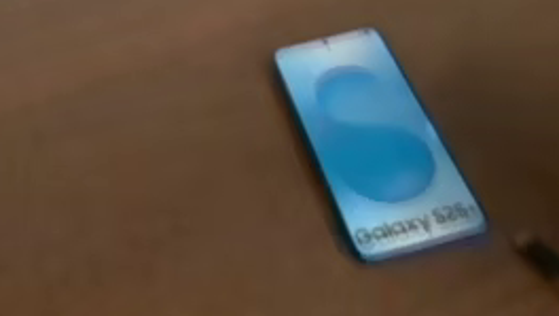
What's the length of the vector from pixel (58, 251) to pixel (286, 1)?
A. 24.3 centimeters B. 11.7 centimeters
A

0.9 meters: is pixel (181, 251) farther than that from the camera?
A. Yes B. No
B

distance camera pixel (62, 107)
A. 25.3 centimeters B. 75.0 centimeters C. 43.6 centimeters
C

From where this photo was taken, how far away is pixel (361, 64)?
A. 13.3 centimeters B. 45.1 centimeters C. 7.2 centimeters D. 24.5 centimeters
B

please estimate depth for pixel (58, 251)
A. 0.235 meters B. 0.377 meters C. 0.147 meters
B

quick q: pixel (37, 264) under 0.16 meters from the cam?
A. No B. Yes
A

